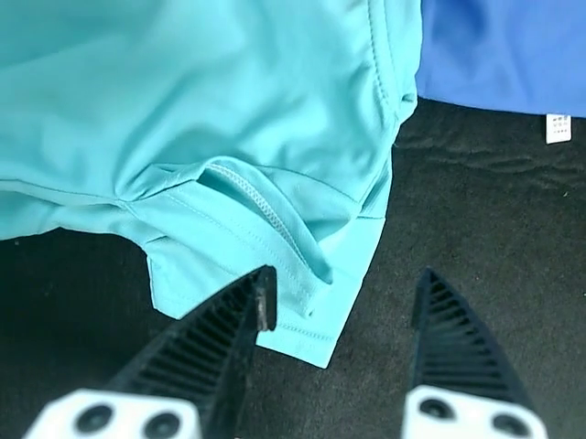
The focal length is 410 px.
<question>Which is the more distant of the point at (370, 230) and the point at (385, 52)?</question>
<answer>The point at (370, 230)</answer>
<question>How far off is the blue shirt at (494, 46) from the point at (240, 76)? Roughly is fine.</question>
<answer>13 centimeters</answer>
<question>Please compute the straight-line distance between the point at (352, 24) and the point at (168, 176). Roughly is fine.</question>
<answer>12 centimeters</answer>
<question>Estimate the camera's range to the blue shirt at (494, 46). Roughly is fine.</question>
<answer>22 centimeters</answer>
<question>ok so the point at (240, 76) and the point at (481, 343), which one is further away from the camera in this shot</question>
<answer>The point at (240, 76)</answer>
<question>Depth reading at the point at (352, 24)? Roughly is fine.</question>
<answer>20 centimeters</answer>
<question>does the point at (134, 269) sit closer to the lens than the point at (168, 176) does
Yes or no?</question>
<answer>No</answer>
